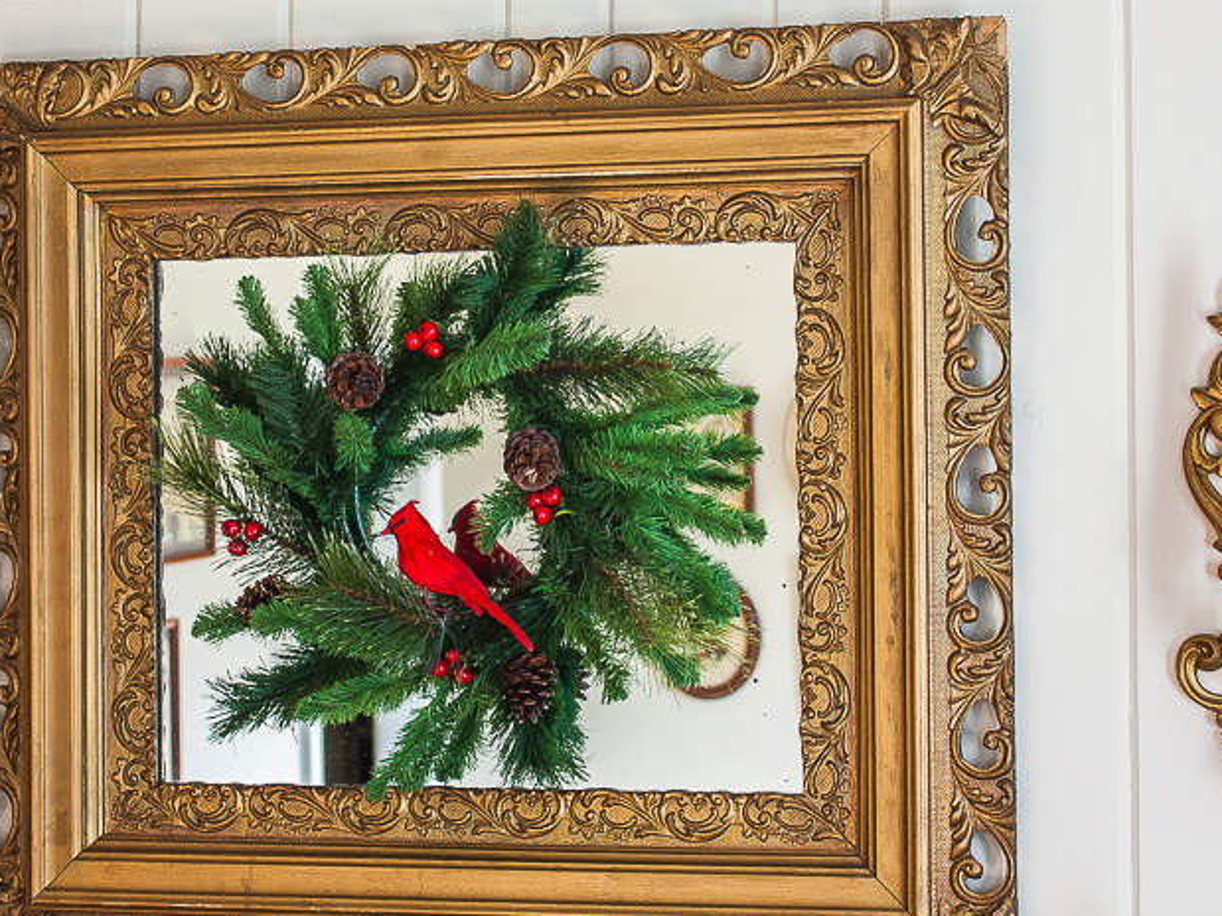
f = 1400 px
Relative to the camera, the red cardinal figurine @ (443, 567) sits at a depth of 109 cm.
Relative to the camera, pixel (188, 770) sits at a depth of 119 cm.
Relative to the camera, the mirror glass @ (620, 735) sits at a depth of 114 cm.
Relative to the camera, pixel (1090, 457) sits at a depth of 113 cm.
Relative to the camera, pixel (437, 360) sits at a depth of 113 cm.
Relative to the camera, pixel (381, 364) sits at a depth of 113 cm.
